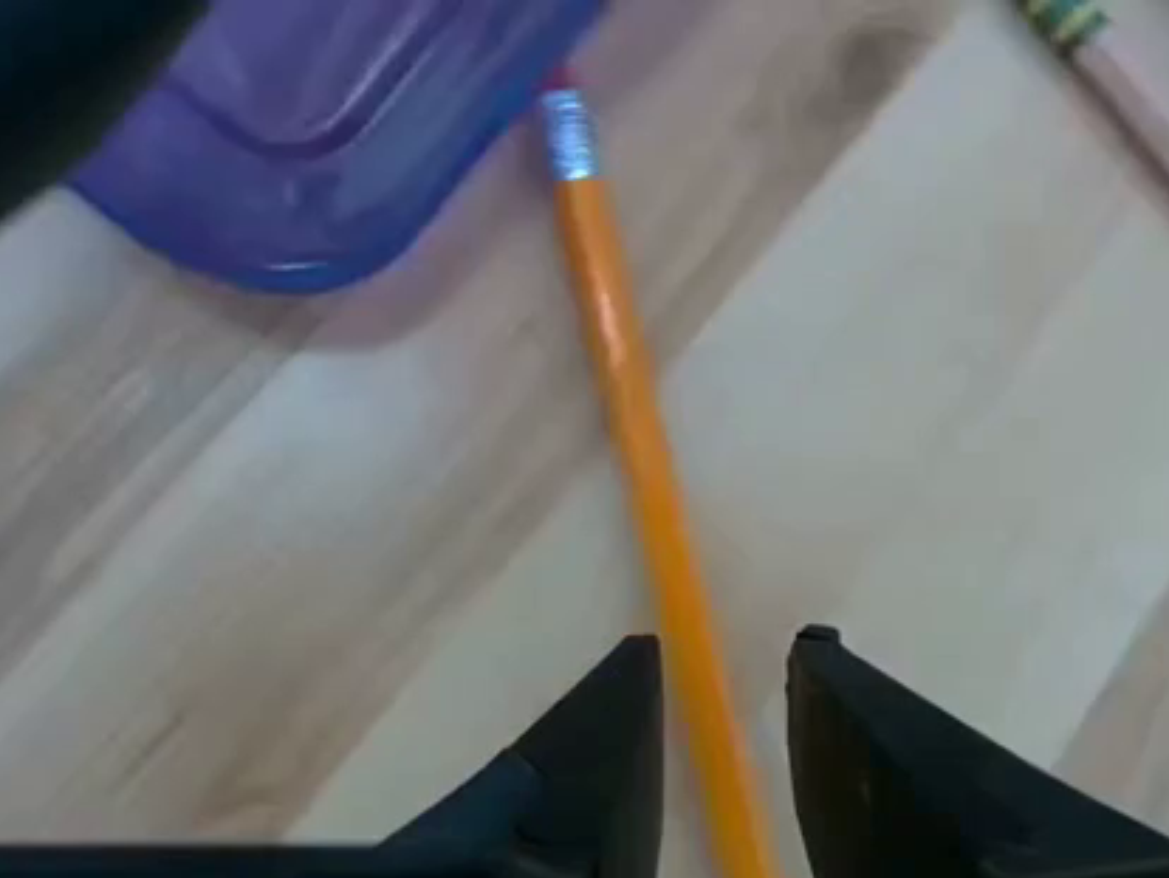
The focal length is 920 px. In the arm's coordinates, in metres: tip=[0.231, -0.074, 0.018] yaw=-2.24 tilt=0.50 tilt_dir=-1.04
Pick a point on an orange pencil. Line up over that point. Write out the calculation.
Orange pencil: pixel (583, 207)
Spot straight below the gripper: (682, 666)
Error right in the picture ~ -0.015 m
Error up in the picture ~ 0.070 m
Picture right, in the arm's axes = (cos(yaw), sin(yaw)) = (cos(-2.24), sin(-2.24)) = (-0.620, -0.784)
Picture up, in the arm's axes = (-sin(yaw), cos(yaw)) = (0.784, -0.620)
Move = error right * picture right + error up * picture up = -0.015 * (-0.620, -0.784) + 0.070 * (0.784, -0.620) = (0.064, -0.032) m
New position = tip + move = (0.231, -0.074) + (0.064, -0.032) = (0.295, -0.106) m
Length of the move = sqrt(0.064**2 + (-0.032)**2) = 0.072 m
Lined up to begin with (within 0.02 m)? 0.072 >= 0.02, so no
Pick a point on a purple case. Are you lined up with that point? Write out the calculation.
Purple case: pixel (289, 156)
Spot straight below the gripper: (682, 666)
Error right in the picture ~ -0.057 m
Error up in the picture ~ 0.072 m
Picture right, in the arm's axes = (cos(yaw), sin(yaw)) = (cos(-2.24), sin(-2.24)) = (-0.620, -0.784)
Picture up, in the arm's axes = (-sin(yaw), cos(yaw)) = (0.784, -0.620)
Move = error right * picture right + error up * picture up = -0.057 * (-0.620, -0.784) + 0.072 * (0.784, -0.620) = (0.092, 0.000) m
New position = tip + move = (0.231, -0.074) + (0.092, 0.000) = (0.323, -0.074) m
Length of the move = sqrt(0.092**2 + 0.000**2) = 0.092 m
Lined up (within 0.02 m)? 0.092 >= 0.02, so no
